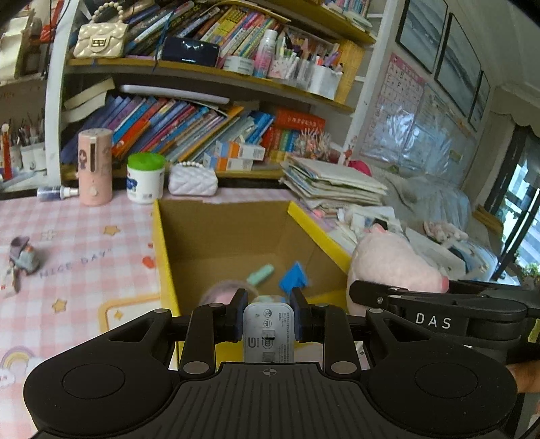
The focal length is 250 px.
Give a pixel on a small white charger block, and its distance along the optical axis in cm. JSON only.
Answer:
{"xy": [269, 333], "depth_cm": 11.0}

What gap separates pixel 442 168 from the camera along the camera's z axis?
218.4 cm

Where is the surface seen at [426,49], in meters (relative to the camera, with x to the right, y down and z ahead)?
(1.068, -1.264, 1.134)

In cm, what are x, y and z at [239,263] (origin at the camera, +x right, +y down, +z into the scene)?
(-6.0, 5.6, 46.7)

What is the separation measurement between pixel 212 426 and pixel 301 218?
40.9 centimetres

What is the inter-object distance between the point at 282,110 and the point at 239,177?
0.289 m

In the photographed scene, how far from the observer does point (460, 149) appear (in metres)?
2.225

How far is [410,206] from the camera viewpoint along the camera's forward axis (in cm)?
147.4

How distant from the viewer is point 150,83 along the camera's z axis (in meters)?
0.560

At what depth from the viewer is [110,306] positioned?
300mm

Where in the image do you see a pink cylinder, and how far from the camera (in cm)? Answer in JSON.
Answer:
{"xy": [95, 167], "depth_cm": 43.8}

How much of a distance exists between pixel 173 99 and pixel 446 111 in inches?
88.05

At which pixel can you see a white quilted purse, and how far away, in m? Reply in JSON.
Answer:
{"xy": [193, 182], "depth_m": 0.612}

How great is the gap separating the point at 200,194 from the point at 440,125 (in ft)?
7.152

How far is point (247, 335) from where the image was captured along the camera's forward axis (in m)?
0.110

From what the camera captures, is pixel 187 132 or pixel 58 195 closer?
pixel 58 195

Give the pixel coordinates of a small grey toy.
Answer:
(22, 258)

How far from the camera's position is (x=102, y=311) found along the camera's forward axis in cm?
28.8

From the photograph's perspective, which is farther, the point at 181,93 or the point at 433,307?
the point at 181,93

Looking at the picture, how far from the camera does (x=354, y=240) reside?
2.146 feet

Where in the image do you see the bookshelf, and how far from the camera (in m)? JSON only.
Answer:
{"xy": [203, 128], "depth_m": 0.695}

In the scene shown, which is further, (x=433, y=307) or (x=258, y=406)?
(x=433, y=307)

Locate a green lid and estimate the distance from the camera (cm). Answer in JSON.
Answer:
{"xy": [146, 161], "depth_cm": 51.2}
